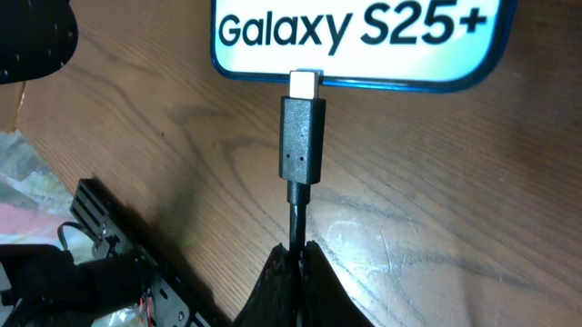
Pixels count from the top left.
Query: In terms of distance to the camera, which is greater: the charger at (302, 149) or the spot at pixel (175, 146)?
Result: the spot at pixel (175, 146)
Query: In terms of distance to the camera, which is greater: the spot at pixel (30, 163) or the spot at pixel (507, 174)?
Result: the spot at pixel (30, 163)
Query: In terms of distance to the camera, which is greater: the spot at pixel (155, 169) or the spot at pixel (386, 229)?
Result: the spot at pixel (155, 169)
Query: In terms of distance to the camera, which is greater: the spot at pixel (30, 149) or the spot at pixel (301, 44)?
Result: the spot at pixel (30, 149)
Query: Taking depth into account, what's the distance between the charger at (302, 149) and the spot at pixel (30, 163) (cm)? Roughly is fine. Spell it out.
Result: eighty-eight centimetres
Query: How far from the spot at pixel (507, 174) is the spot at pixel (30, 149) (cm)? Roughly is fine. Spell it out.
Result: ninety-one centimetres
